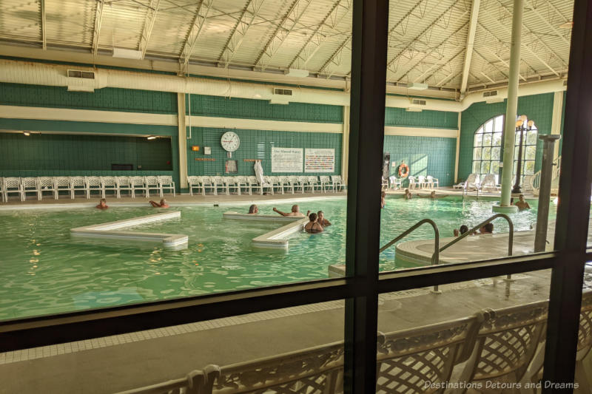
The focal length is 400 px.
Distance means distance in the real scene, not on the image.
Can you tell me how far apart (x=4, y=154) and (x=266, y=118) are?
8.59m

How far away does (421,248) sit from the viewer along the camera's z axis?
5.78 m

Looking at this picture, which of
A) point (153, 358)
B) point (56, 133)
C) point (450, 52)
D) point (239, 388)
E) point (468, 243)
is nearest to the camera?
point (239, 388)

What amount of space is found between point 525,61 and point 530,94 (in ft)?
4.63

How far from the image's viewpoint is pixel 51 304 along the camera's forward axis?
4.34 m

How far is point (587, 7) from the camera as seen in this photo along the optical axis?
148 cm

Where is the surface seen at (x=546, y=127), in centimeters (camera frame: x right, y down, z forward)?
(1010, -280, 1602)

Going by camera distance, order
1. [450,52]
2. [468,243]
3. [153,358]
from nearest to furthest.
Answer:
[153,358] → [468,243] → [450,52]

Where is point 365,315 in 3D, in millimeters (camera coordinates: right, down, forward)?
(213, 365, 1226)

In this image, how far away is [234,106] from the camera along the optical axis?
47.7 ft

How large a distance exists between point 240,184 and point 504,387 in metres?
13.1

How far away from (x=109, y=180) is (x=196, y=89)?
13.2ft

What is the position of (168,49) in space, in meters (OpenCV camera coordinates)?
(-4.12, -4.75, 12.82)

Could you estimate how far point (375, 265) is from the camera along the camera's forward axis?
3.94 ft

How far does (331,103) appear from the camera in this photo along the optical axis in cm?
1500

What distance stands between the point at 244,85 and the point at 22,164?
297 inches

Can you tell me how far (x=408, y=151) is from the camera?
18344mm

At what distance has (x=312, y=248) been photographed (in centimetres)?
728

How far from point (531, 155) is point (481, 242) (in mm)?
13191

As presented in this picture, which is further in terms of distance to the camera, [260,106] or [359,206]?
[260,106]

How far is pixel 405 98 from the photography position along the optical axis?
16500 mm

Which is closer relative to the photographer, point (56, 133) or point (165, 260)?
point (165, 260)
